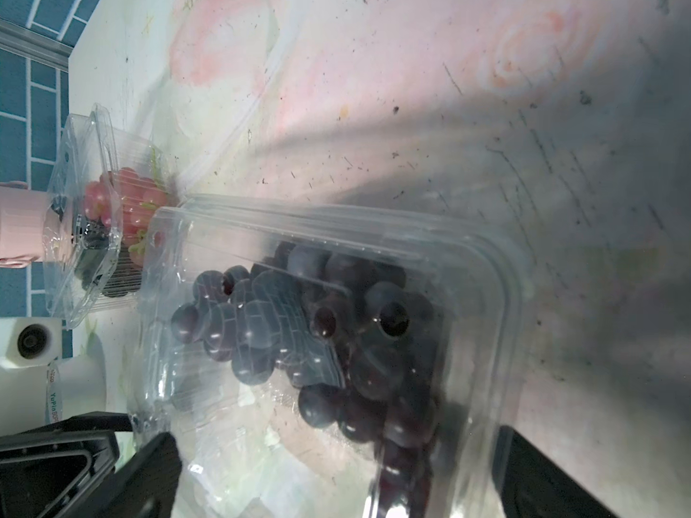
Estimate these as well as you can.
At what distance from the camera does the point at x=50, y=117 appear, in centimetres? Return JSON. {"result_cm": 54}
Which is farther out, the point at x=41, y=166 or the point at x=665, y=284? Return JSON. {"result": "point at x=41, y=166"}
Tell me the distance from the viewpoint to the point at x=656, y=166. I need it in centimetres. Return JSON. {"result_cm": 11}
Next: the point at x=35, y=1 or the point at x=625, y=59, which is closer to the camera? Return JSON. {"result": "point at x=625, y=59"}
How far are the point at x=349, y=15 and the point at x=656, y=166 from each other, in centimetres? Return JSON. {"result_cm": 15}
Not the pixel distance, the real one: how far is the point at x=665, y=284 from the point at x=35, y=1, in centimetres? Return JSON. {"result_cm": 78}
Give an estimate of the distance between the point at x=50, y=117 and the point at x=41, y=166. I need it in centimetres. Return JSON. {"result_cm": 9}
